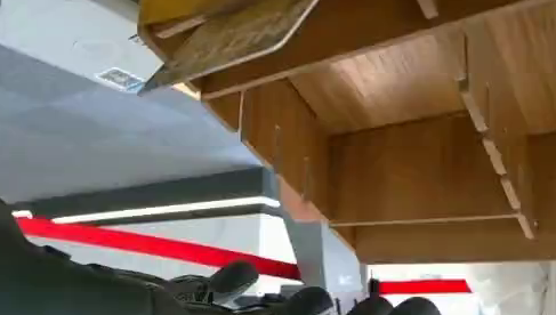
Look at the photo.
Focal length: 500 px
**Question:** How much distance separates the camera from the spot at pixel <256, 42> (inches)? Leave out the unit.
**Answer:** 4.8

**Question:** For this image, determine the depth of the spot at pixel <456, 154>. (Unit: inches) Leave out the unit.
**Answer:** 9.0

**Question:** Camera-wise, the spot at pixel <73, 233> or the spot at pixel <9, 3>, which is closer?
**Answer:** spot at pixel <9, 3>

**Question:** The spot at pixel <226, 35> to the spot at pixel <456, 154>, how far (inches)? Leave out the unit.
**Answer:** 5.3

**Question:** From this vantage point, how far off is the spot at pixel <554, 231> (inches)? Leave out the unit.
**Answer:** 8.4

**Question:** In the actual world, the spot at pixel <256, 42> is how far from the spot at pixel <73, 233> (inches)? Leave out the unit.
**Answer:** 33.9

**Question:** When you look at this photo, can you tell me which of the two, the spot at pixel <547, 275> or the spot at pixel <226, 35>, is positioned farther away from the camera that took it?
**Answer:** spot at pixel <547, 275>

